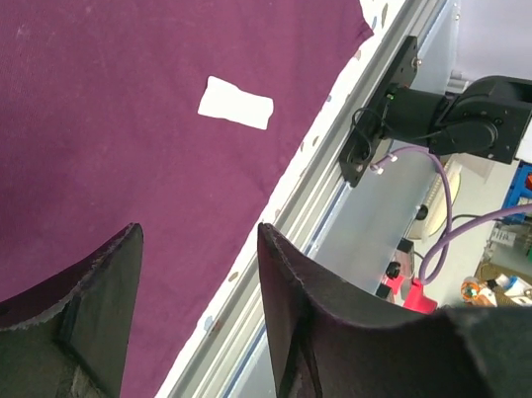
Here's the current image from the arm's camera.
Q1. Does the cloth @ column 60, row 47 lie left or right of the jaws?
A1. left

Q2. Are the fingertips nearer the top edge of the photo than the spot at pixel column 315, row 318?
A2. yes

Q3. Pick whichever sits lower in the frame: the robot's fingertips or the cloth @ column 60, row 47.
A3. the robot's fingertips

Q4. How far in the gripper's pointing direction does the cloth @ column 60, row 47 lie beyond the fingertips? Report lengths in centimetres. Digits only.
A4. 5.8

